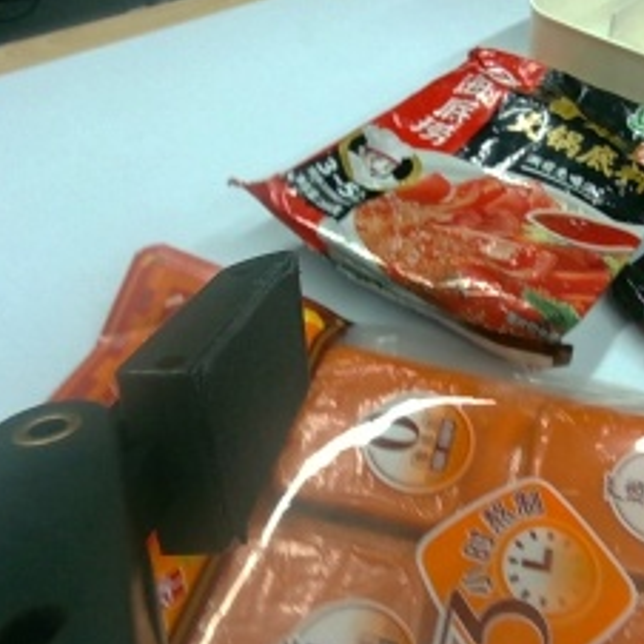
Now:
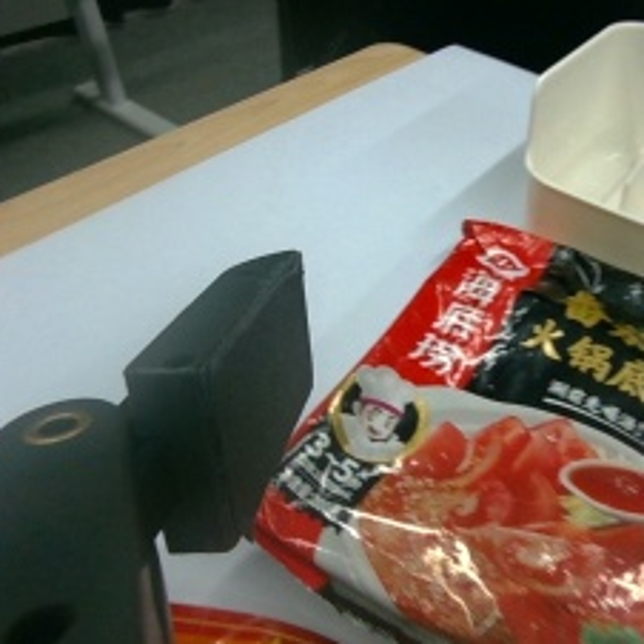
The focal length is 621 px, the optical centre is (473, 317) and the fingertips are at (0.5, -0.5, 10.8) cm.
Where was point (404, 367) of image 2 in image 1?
[405, 134]
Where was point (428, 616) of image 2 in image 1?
[402, 272]
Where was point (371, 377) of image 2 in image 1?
[377, 135]
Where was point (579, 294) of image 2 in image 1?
[563, 99]
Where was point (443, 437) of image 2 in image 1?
[431, 181]
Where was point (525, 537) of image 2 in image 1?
[489, 238]
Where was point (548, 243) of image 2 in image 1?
[545, 68]
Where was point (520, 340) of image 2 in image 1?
[506, 125]
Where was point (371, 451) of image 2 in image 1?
[370, 182]
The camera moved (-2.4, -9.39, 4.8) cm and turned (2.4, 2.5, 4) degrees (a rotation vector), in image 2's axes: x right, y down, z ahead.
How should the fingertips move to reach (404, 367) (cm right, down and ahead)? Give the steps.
In image 1: (405, 134)
Lens distortion: small
Without the rotation = (405, 134) rotated by (-2.4, -2.5, -4) degrees = (367, 167)
Shift in y = 167 - 367 = -200 px
Pixels from centre = 167 - 317 = -150 px
Depth = (focal length · move down - pixels from centre · move ahead) / shift = (621 · (-9.39) - (-150) · 4.8) / (-200) = (-5831.19 - (-720)) / (-200) = -5111.19 / (-200) = 25.6 cm
Right of the camera = (x - centre x) · depth / focal length = (404 - 473) · 25.6 / 621 = -2.8 cm
Down from the camera = (y - centre y) · depth / focal length = (367 - 317) · 25.6 / 621 = 2.1 cm
From the fingertips = (right, down, depth) - fingertips = (-2.8, 2.1, 25.6) - (0.5, -0.5, 10.8) = (-3.3, 2.6, 14.8) cm
Between the fingers? no
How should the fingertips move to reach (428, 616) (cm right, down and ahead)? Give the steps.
In image 1: (402, 272)
Lens distortion: small
Without the rotation = (402, 272) rotated by (-2.4, -2.5, -4) degrees = (373, 304)
Shift in y = 304 - 616 = -312 px
Pixels from centre = 304 - 317 = -13 px
Depth = (focal length · move down - pixels from centre · move ahead) / shift = (621 · (-9.39) - (-13) · 4.8) / (-312) = (-5831.19 - (-62.4)) / (-312) = -5768.79 / (-312) = 18.5 cm
Right of the camera = (x - centre x) · depth / focal length = (428 - 473) · 18.5 / 621 = -1.3 cm
Down from the camera = (y - centre y) · depth / focal length = (616 - 317) · 18.5 / 621 = 8.9 cm
From the fingertips = (right, down, depth) - fingertips = (-1.3, 8.9, 18.5) - (0.5, -0.5, 10.8) = (-1.8, 9.4, 7.7) cm
Between the fingers? no
